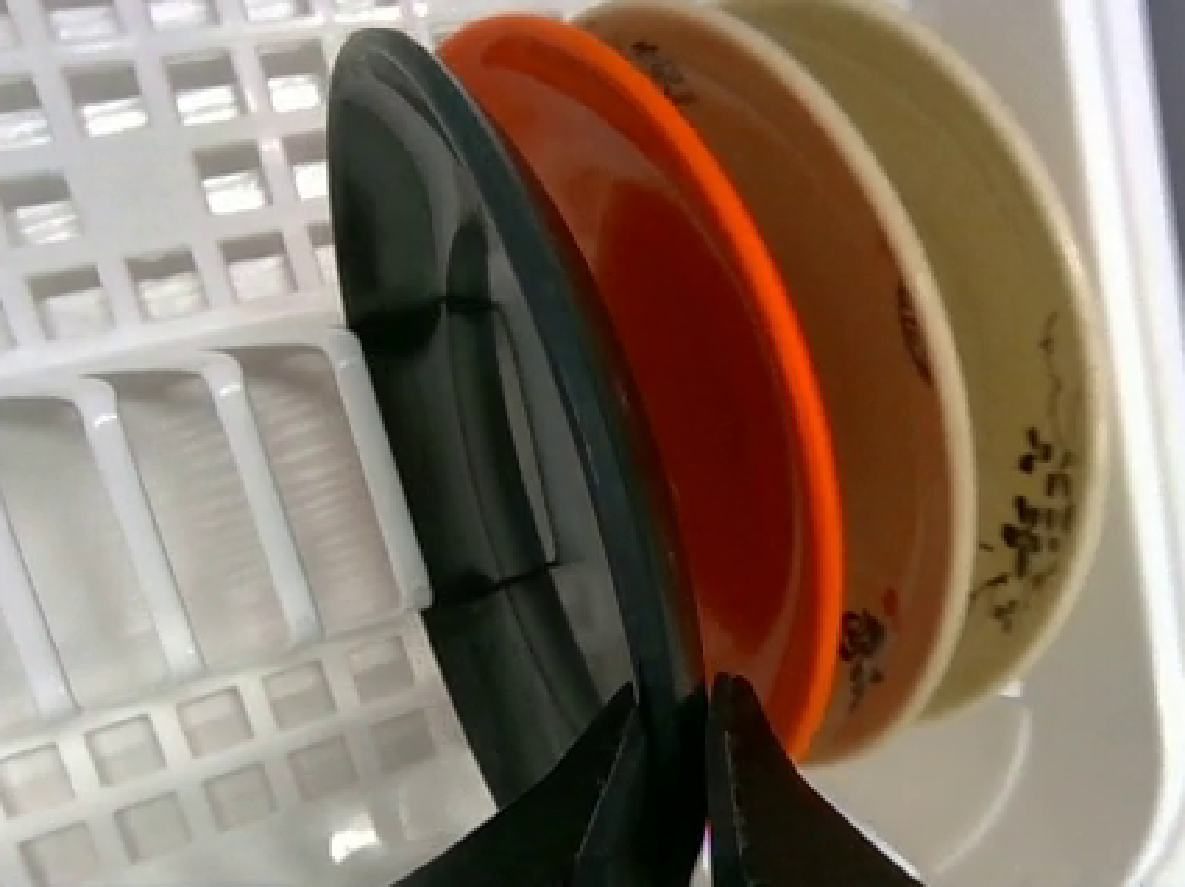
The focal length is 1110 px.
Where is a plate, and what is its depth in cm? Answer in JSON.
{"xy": [653, 216], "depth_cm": 18.1}
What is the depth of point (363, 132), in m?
0.19
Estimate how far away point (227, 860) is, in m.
0.27
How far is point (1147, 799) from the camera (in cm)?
20.3
